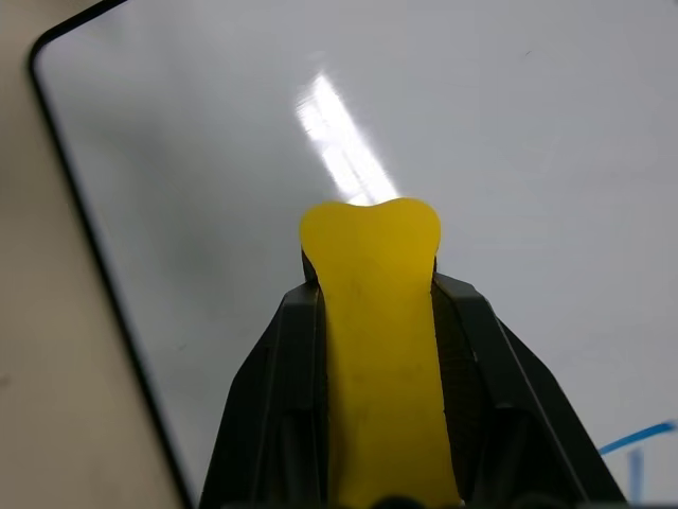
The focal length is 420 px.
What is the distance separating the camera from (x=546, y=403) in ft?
0.205

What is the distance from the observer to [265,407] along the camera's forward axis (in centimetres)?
6.2

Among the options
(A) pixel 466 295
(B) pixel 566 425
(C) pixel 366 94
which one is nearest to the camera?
(B) pixel 566 425

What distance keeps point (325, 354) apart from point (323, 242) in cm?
2.5

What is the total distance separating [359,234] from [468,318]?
31 millimetres

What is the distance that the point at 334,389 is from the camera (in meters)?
0.082

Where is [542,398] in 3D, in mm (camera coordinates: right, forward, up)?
(32, 63, -22)

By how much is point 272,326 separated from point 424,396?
3.3 cm

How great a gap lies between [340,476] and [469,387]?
0.029m

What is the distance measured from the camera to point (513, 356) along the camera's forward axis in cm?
6.8

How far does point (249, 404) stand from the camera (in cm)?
6.2

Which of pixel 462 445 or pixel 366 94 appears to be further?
pixel 366 94

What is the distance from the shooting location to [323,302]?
9.0cm

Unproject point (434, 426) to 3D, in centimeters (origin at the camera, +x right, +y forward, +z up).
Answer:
(1.9, 7.8, -3.2)

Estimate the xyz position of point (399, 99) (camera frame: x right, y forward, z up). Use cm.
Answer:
(2.5, 15.9, 5.9)

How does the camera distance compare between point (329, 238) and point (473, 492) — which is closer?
point (473, 492)

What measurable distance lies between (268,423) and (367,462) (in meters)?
0.026

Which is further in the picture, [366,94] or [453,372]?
[366,94]

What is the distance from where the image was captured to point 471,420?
0.221ft

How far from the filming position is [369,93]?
161mm

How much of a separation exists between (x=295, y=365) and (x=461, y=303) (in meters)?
0.033

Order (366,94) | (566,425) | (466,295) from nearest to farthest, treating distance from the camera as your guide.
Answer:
(566,425) < (466,295) < (366,94)

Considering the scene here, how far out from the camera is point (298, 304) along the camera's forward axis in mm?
82
